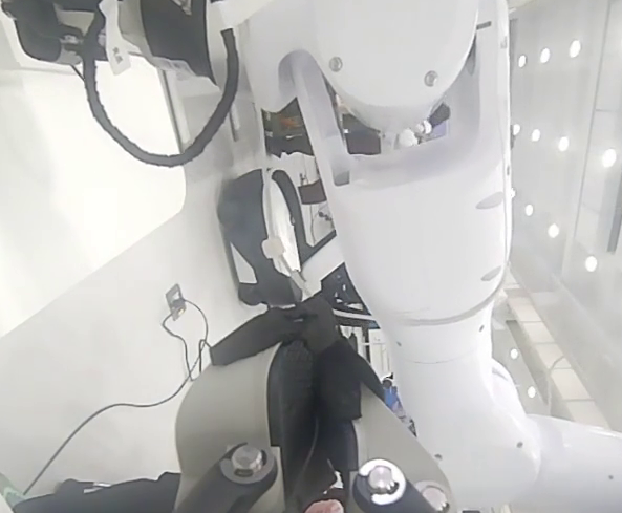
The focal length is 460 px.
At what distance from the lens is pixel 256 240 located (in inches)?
93.45

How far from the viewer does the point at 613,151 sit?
5627 mm

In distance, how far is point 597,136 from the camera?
5884mm

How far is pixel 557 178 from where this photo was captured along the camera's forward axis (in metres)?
6.441

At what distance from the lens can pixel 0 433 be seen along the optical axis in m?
1.038

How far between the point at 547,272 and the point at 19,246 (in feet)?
22.723

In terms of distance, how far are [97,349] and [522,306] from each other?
6053 mm

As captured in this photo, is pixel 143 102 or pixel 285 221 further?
pixel 285 221

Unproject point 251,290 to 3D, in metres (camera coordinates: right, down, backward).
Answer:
(-0.307, 0.211, -2.493)

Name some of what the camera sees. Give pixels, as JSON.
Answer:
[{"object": "black zip tie", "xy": [255, 344]}]

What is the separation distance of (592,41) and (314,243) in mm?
5083

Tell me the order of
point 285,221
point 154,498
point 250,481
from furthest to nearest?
point 285,221 → point 154,498 → point 250,481

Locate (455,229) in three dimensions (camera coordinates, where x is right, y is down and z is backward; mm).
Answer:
(81, -11, -266)

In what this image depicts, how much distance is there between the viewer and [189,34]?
10.59 inches

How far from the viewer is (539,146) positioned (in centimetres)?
666.0

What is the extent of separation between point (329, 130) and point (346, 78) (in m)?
0.047

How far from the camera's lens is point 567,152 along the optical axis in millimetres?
6301

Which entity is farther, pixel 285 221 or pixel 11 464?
pixel 285 221
